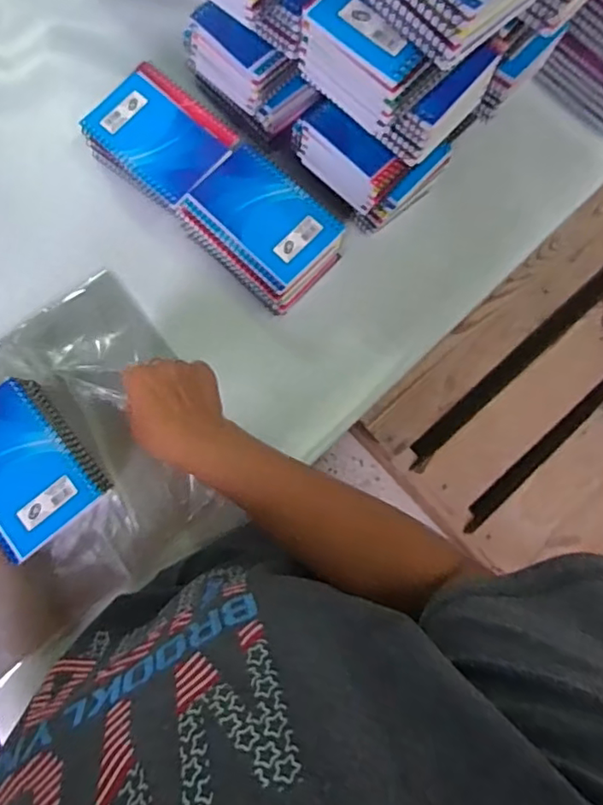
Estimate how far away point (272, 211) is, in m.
0.536
